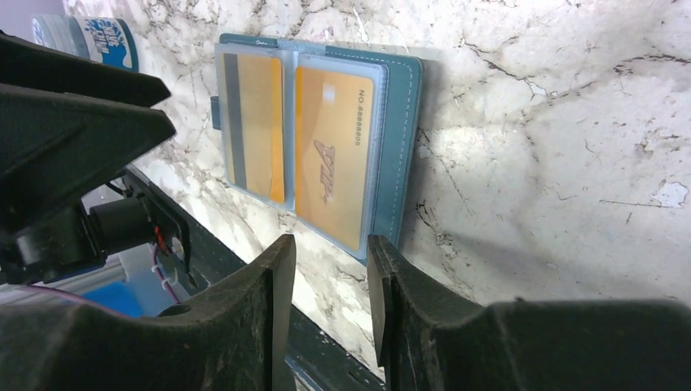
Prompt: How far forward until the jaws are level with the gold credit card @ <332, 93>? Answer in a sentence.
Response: Looking down the gripper's axis, the fingertips are behind the gold credit card @ <332, 93> by 0.061m.

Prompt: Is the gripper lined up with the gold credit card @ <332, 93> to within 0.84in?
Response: Nope.

